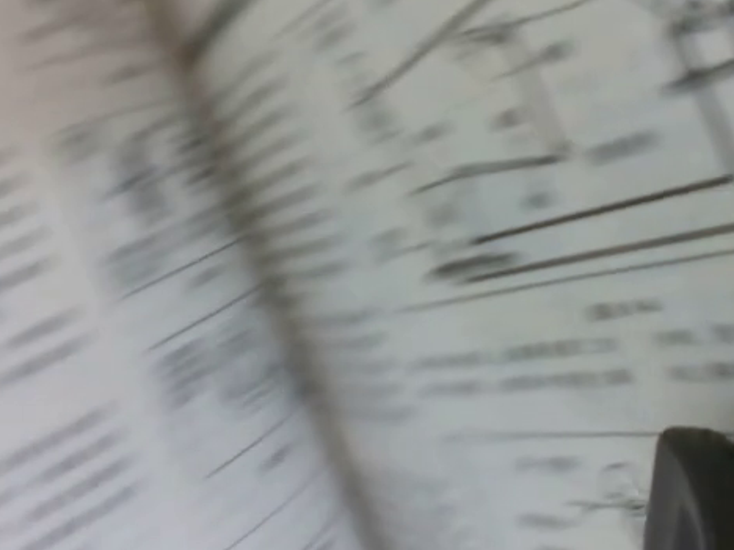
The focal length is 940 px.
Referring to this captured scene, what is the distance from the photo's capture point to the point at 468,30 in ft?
0.41

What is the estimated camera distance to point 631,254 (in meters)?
0.12

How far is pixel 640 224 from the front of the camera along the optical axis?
11.4cm

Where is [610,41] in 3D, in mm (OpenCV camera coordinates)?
(28, -26, 108)

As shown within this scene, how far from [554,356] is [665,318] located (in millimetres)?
19

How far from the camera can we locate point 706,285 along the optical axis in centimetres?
11.1

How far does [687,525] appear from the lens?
96mm

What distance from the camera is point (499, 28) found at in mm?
119

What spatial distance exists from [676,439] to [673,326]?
0.56 inches

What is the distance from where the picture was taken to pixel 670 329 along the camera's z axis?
11.6cm

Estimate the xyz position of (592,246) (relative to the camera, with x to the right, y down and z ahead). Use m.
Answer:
(0.028, -0.004, 0.120)

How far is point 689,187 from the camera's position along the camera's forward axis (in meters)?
0.11

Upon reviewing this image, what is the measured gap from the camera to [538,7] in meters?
0.11

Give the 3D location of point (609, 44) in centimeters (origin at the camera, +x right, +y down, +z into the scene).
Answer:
(2.7, -2.6, 10.8)
